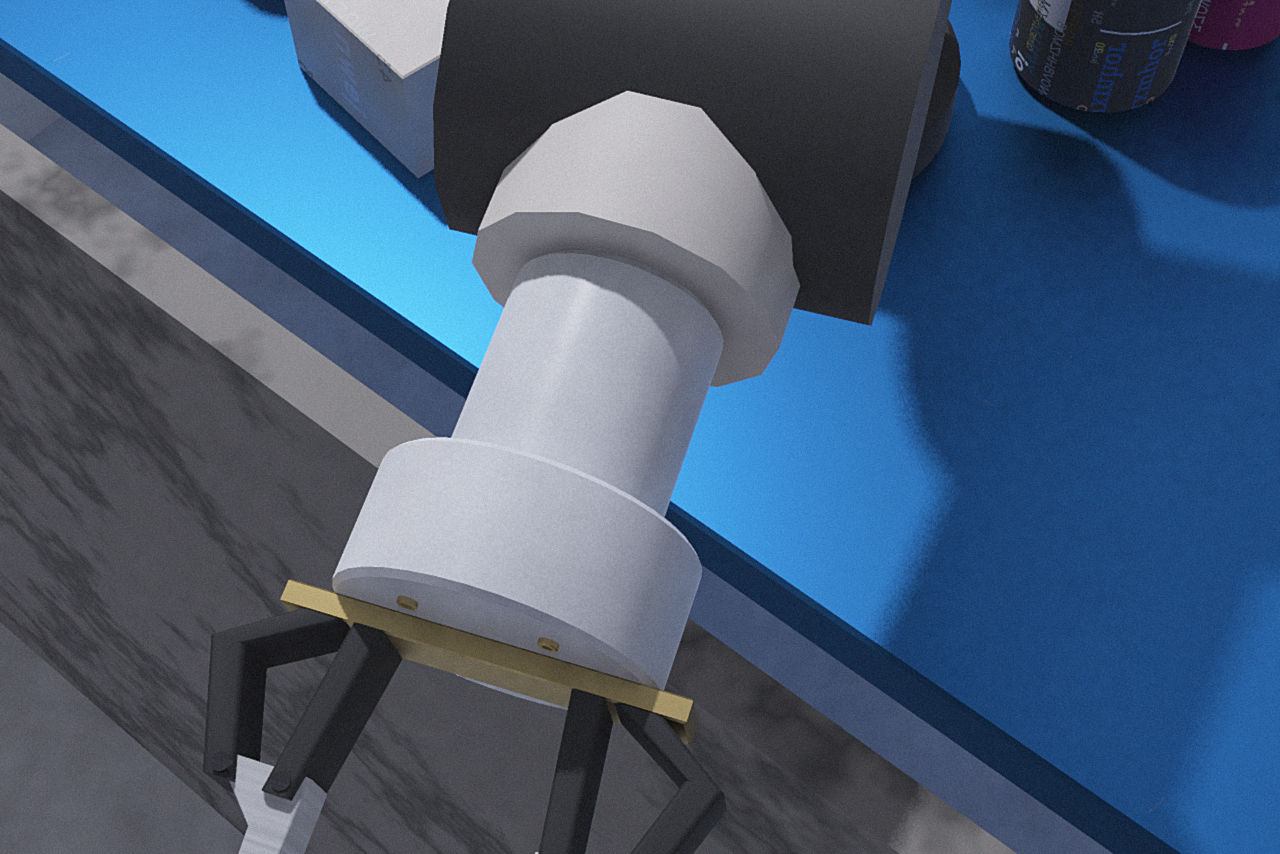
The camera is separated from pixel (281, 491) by 61cm.
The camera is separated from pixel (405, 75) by 71cm.
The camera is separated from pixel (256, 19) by 81cm.
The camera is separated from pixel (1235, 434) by 68cm.
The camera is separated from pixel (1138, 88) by 76cm.
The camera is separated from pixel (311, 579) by 66cm.
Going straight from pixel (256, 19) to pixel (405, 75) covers 14cm.
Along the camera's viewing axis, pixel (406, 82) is 71cm out.
